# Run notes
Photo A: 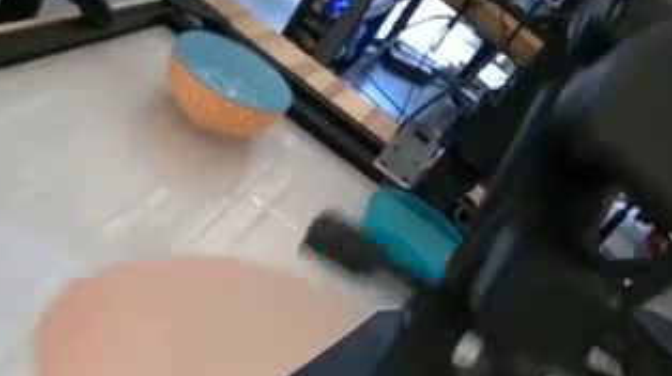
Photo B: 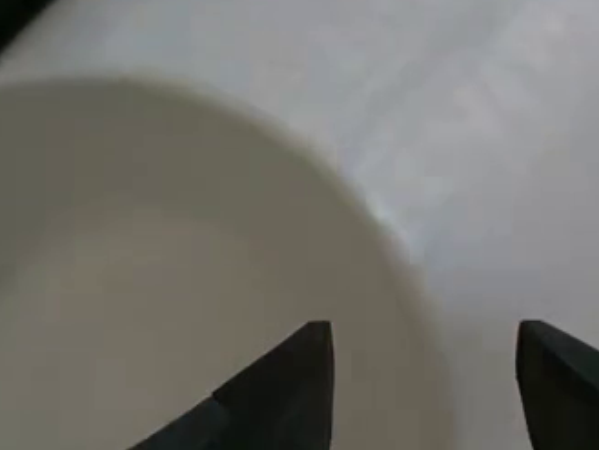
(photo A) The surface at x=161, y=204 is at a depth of 0.58 m.
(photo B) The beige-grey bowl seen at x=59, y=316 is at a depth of 0.21 m.
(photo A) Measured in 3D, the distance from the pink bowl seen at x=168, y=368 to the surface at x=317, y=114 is 0.42 m.
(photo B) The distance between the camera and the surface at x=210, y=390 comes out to 0.19 m.
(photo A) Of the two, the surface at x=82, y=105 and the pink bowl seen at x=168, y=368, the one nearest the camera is the pink bowl seen at x=168, y=368.
